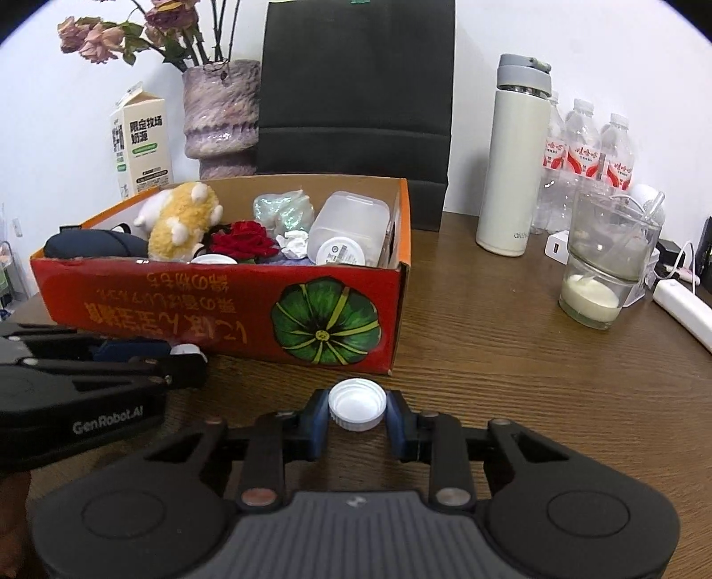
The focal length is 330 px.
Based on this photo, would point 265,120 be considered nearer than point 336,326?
No

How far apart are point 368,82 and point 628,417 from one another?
1.397ft

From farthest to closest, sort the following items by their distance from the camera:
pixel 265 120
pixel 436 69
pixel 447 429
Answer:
pixel 265 120
pixel 436 69
pixel 447 429

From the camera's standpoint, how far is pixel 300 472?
14.3 centimetres

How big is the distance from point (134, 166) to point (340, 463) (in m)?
0.46

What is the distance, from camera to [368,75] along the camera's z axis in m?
0.33

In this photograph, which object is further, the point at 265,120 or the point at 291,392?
the point at 265,120

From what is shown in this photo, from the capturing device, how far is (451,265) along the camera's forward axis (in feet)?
1.07

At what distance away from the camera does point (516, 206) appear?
32.1 cm

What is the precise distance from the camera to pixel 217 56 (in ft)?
1.06

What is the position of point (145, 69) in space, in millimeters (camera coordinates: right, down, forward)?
(-430, -513, 433)

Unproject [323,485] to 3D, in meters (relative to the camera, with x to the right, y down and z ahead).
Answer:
(-0.014, 0.075, 0.138)

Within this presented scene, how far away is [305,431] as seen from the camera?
3.75 inches

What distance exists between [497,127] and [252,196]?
295 millimetres

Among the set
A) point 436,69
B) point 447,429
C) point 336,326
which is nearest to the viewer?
point 447,429

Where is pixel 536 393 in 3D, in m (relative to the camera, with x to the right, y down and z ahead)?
(0.113, 0.047, 0.184)

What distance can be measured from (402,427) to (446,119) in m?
0.36

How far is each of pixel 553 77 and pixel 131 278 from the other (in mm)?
573

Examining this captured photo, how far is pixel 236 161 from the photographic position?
43.5cm

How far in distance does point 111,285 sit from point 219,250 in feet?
0.39

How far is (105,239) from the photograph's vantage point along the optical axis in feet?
0.77

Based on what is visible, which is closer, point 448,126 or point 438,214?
point 448,126

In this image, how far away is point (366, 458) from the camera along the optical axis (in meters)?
0.15
